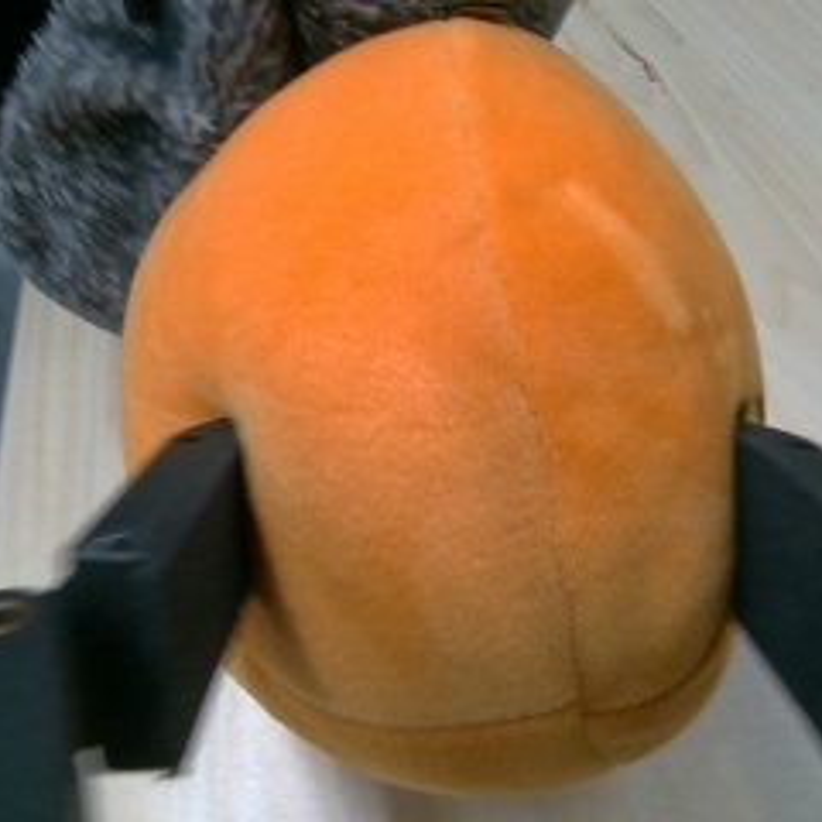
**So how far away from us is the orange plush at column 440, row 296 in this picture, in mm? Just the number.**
79

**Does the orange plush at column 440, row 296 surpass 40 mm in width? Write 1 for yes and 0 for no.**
1

